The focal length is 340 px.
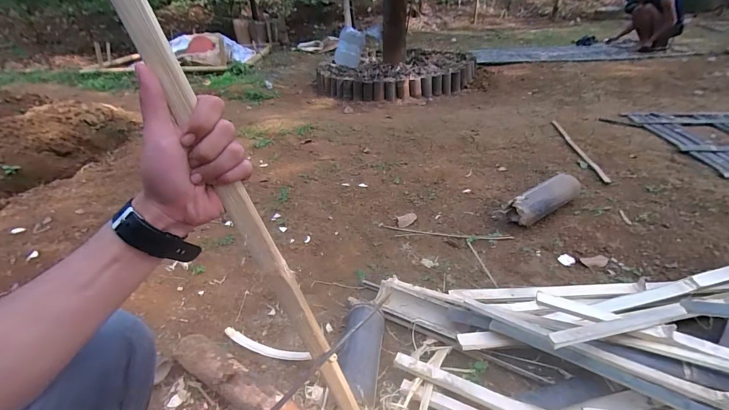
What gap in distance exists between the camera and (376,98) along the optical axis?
106.41 inches

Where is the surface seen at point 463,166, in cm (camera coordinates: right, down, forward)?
(47.6, -18.6, 162.6)

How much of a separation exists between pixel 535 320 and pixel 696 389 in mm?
273

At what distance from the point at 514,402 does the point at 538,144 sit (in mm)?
1523

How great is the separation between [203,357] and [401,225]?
0.741 metres

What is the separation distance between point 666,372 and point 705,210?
927 mm

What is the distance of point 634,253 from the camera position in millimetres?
1065

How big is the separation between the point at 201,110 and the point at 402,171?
54.83 inches

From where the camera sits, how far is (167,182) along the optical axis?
277 millimetres

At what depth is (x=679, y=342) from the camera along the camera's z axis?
65.6 cm

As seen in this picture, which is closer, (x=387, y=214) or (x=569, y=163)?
(x=387, y=214)

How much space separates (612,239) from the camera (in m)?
1.119

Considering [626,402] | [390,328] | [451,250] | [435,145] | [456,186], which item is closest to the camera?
[626,402]

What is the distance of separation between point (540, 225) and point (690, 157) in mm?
1037

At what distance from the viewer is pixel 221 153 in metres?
0.285

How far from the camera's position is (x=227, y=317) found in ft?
2.934

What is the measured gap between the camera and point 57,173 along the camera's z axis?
1.908 m

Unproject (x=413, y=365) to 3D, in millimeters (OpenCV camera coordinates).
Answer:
(103, 338, 716)

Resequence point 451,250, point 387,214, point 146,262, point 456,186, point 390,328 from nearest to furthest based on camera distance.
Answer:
point 146,262, point 390,328, point 451,250, point 387,214, point 456,186

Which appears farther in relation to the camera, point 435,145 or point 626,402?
point 435,145

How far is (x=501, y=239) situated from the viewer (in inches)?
45.57

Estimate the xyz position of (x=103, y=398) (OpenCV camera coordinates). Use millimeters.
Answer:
(-257, 191, 335)

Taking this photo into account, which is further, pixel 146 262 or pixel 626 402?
pixel 626 402
